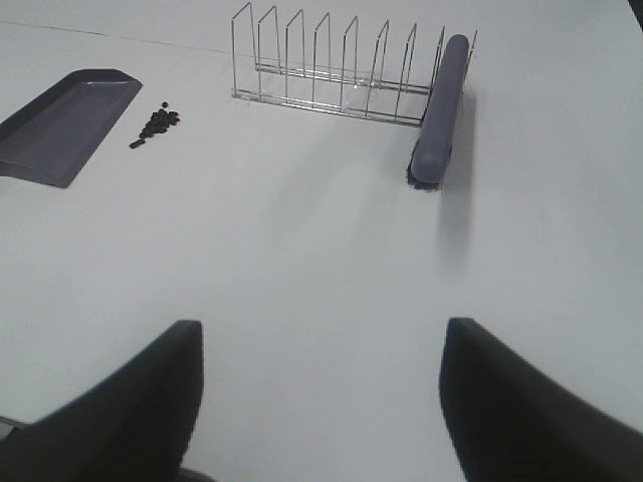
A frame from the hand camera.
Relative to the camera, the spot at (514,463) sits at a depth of 83 mm.
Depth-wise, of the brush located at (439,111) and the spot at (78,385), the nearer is the spot at (78,385).
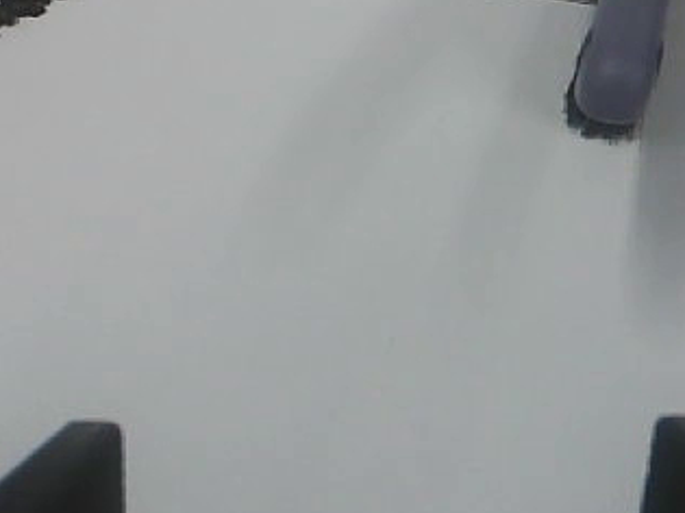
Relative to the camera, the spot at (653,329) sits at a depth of 458 mm.
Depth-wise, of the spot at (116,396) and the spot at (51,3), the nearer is the spot at (116,396).
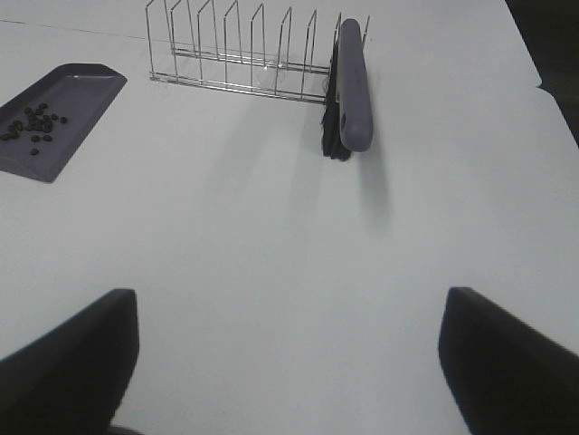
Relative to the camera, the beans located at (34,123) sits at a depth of 556 mm.
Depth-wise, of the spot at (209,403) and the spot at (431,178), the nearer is the spot at (209,403).
